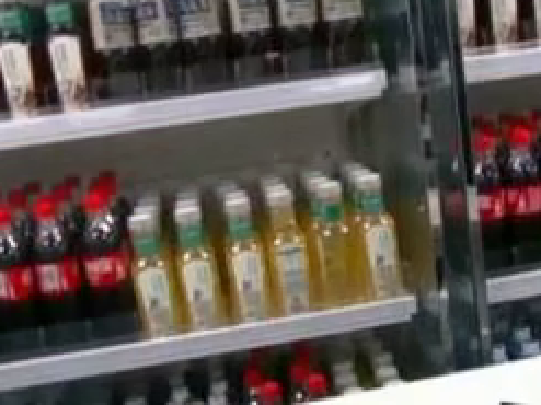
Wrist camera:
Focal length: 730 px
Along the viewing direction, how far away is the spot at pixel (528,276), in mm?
1136mm.
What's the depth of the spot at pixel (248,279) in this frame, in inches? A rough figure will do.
44in.
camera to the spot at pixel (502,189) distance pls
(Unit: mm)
1159mm.
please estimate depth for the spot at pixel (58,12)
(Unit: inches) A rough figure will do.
43in.
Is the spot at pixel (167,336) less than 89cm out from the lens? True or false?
False.
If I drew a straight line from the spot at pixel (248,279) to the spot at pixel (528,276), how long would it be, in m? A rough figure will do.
0.45m.
